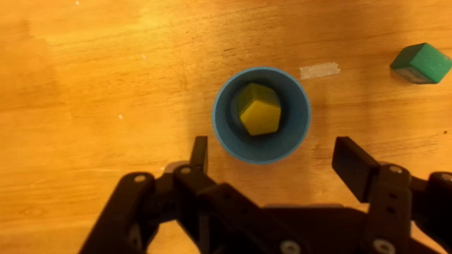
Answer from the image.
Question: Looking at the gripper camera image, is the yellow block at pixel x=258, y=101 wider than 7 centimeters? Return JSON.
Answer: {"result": false}

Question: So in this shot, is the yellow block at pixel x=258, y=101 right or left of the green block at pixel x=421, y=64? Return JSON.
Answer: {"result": "left"}

